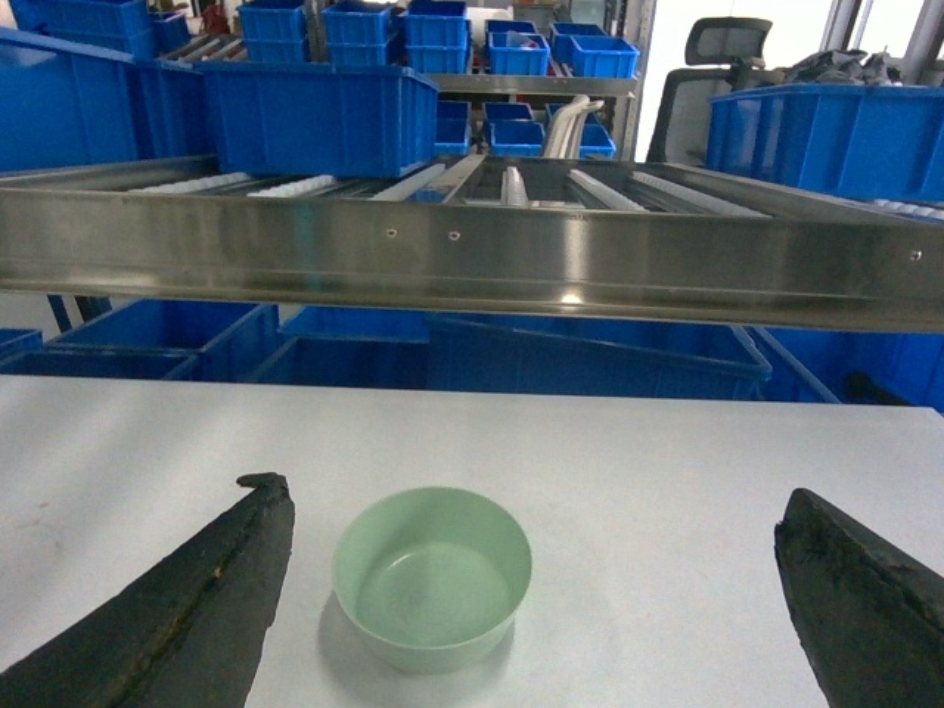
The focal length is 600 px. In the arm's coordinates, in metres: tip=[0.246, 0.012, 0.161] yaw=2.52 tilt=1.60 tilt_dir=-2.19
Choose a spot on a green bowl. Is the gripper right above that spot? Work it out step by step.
Green bowl: at (431, 577)
Going straight down, the gripper lands: below the image
Gap right in the image: about -0.043 m
Gap up in the image: about 0.201 m
Image right, in the arm's axes = (cos(yaw), sin(yaw)) = (cos(2.52), sin(2.52)) = (-0.813, 0.582)
Image up, in the arm's axes = (-sin(yaw), cos(yaw)) = (-0.582, -0.813)
Move = gap right * image right + gap up * image up = -0.043 * (-0.813, 0.582) + 0.201 * (-0.582, -0.813) = (-0.082, -0.188) m
Goal = tip + move = (0.246, 0.012) + (-0.082, -0.188) = (0.164, -0.176) m
Length of the move = sqrt((-0.082)^2 + (-0.188)^2) = 0.205 m
Lined up (within 0.02 m)? 0.205 >= 0.02, so no
